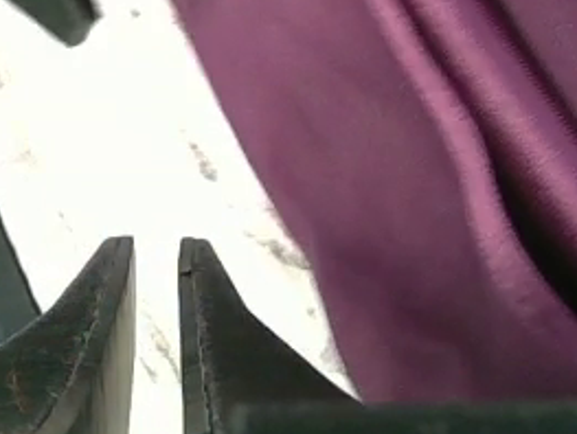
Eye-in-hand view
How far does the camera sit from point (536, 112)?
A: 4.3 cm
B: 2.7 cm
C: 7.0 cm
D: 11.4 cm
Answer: D
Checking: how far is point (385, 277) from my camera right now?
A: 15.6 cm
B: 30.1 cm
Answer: A
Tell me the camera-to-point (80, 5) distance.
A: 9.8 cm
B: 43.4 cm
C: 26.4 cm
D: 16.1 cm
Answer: D
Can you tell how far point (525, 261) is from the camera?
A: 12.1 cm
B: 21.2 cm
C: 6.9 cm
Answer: A
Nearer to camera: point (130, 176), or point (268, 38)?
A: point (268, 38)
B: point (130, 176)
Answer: A
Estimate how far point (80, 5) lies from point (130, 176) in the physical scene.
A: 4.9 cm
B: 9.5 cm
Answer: B
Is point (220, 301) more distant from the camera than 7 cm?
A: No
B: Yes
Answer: B
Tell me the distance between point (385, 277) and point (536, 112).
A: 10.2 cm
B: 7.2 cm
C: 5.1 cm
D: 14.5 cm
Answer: C
